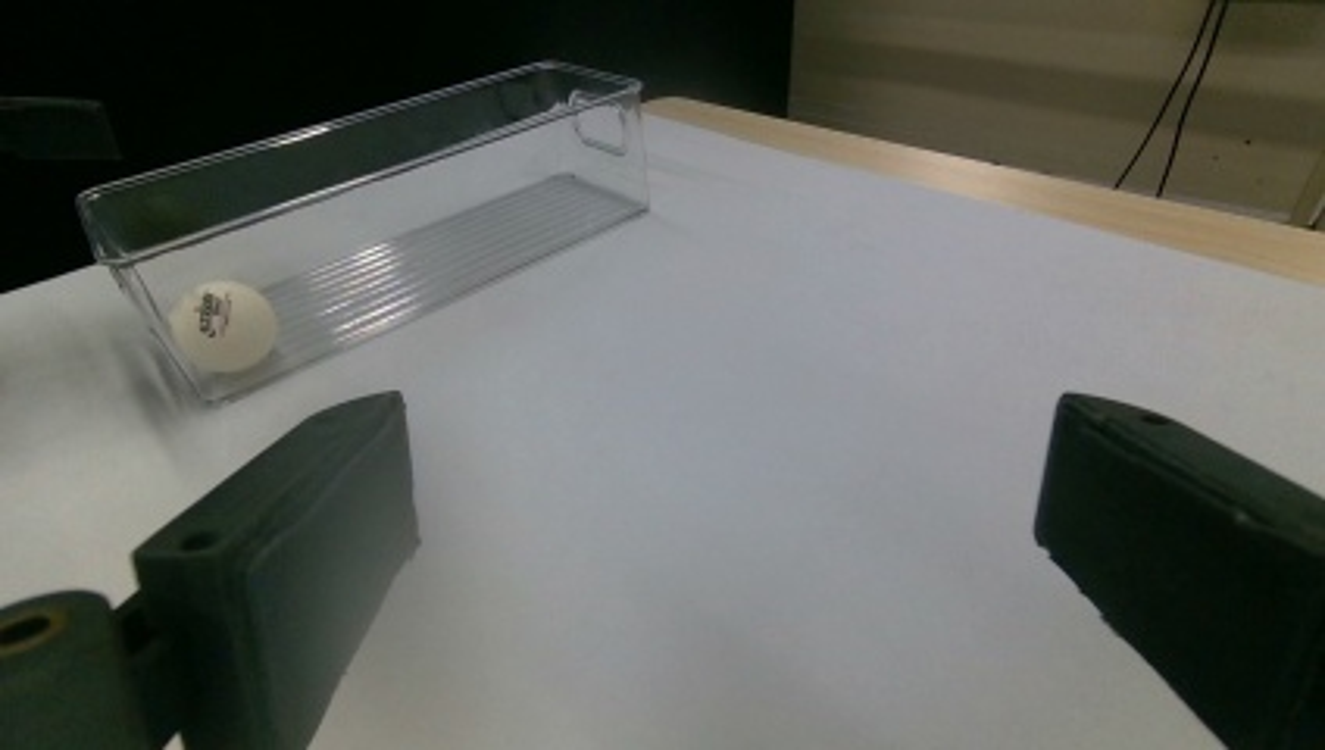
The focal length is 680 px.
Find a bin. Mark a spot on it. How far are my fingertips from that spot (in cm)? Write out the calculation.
Where the fingertips would meet: pixel (715, 413), depth ≈ 11.2 cm
Bin: pixel (376, 204), depth ≈ 29.4 cm
Forward = object depth - fingertip depth = 29.4 - 11.2 = 18.2 cm
Right of the fingertips ≈ -13.2 cm
Down from the fingertips ≈ -8.0 cm
Straight-line distance = √(forward² + right² + down²) = √(18.2² + (-13.2)² + (-8.0)²) = 23.9 cm
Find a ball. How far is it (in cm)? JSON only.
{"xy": [220, 323], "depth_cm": 27.9}
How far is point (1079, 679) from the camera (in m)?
0.165
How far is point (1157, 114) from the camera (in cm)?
120.2
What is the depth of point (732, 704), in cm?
17.0
